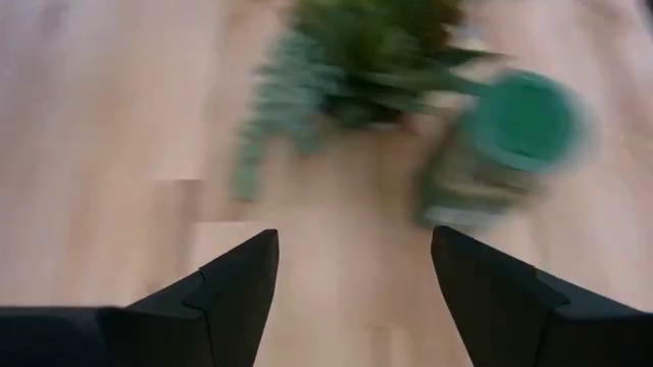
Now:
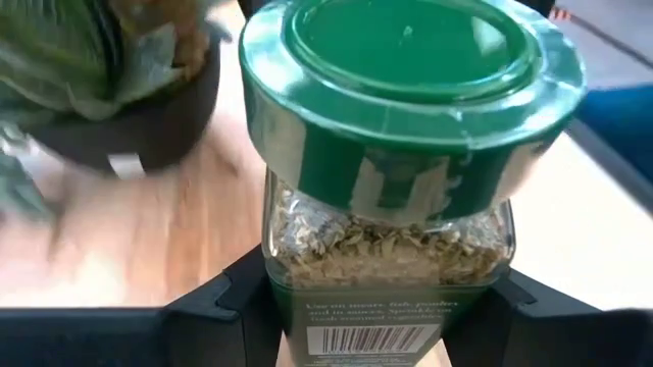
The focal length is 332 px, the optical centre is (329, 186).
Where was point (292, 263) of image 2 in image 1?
moved
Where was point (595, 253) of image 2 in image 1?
out of view
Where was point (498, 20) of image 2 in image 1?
out of view
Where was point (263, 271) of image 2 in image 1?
on the gripper
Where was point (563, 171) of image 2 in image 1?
out of view
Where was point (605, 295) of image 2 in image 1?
out of view
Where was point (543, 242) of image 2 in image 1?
out of view
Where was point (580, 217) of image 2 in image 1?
out of view
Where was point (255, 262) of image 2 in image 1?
on the gripper
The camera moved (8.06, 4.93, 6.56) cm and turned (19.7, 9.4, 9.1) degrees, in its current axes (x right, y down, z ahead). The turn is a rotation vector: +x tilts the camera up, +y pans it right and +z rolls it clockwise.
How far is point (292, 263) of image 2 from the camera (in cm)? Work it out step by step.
Match in image 1: it moved, so can't triangulate
Depth by eye ~ 6.2 cm
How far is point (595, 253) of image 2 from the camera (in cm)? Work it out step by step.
Match in image 1: out of view, so can't triangulate
Depth by eye ~ 15.7 cm
